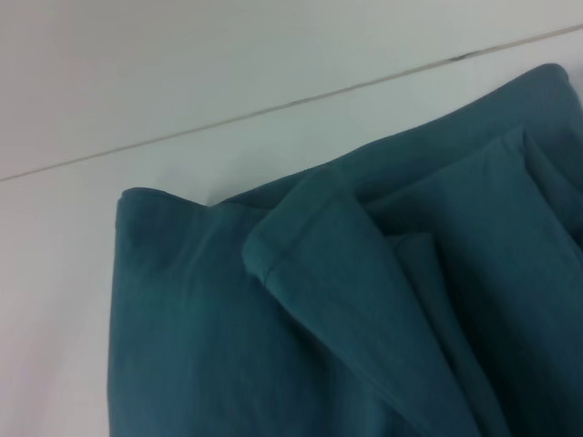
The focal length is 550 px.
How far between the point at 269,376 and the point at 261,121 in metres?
0.199

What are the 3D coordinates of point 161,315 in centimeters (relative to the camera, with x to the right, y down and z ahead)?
(-6.4, 4.5, 26.0)

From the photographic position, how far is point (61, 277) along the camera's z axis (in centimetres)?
42.3

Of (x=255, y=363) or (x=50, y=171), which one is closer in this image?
(x=255, y=363)

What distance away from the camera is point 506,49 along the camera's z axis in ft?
0.959

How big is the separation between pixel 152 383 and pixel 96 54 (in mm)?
389

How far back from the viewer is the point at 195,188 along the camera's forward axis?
382 mm

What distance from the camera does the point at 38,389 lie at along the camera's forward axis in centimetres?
38.6

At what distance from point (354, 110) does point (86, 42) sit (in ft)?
1.133

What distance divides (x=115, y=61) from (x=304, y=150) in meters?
0.258

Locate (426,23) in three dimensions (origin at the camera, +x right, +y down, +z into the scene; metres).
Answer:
(0.076, -0.116, 0.328)

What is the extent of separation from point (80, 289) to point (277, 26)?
0.238 meters

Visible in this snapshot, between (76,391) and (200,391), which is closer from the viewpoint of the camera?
(200,391)

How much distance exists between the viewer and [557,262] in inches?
8.43

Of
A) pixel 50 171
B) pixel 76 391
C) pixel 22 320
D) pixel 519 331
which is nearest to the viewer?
pixel 519 331

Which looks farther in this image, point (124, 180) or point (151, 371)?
point (124, 180)

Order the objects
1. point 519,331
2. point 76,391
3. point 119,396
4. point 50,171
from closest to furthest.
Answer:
point 519,331 → point 119,396 → point 76,391 → point 50,171

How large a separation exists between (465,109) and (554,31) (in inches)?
2.32

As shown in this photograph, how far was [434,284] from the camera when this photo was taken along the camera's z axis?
9.22 inches

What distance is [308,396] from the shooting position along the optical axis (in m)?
0.216

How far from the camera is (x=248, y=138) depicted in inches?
14.67

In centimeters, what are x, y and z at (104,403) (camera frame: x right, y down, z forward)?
(-12.1, 11.5, 34.8)

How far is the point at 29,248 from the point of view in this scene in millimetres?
463
